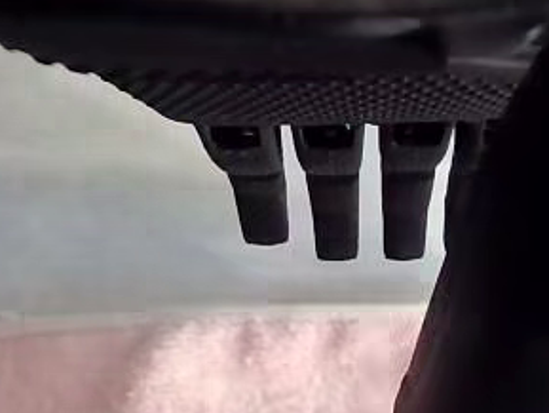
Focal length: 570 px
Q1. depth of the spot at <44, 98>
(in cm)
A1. 35.4 centimeters.

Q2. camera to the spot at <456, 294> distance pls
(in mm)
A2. 58 millimeters.

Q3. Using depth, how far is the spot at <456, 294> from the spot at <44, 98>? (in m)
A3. 0.330 meters.

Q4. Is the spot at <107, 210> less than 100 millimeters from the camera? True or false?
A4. False.

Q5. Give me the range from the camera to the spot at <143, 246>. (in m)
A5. 0.327 meters.

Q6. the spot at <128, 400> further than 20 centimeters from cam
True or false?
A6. True.

